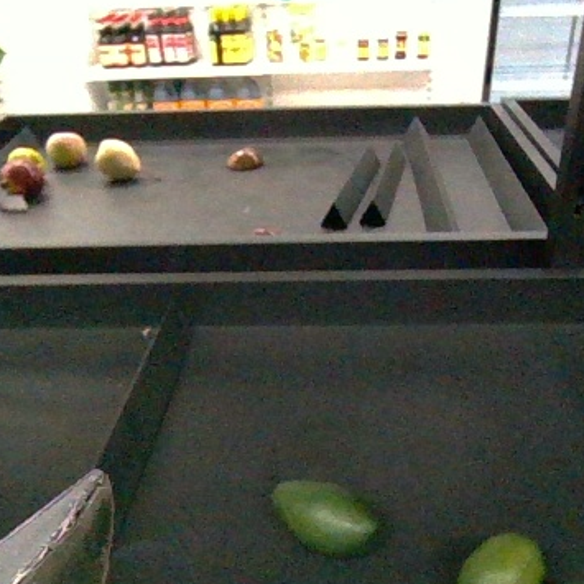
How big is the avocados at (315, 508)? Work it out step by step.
Actual size ≈ 9.3 cm
Edges: (284, 482), (363, 549)
Size in pixels = sqrt((363 - 284)^2 + (549 - 482)^2) = 104 px
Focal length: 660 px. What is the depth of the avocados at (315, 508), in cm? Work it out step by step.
Distance = focal length * actual size / size in pixels = 660 * 9.3 / 104 = 59.0 cm
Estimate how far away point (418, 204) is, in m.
1.236
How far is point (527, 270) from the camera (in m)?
0.874
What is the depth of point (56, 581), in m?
0.081
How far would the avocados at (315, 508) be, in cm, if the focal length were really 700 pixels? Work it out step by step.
Distance = focal length * actual size / size in pixels = 700 * 9.3 / 104 = 62.6 cm
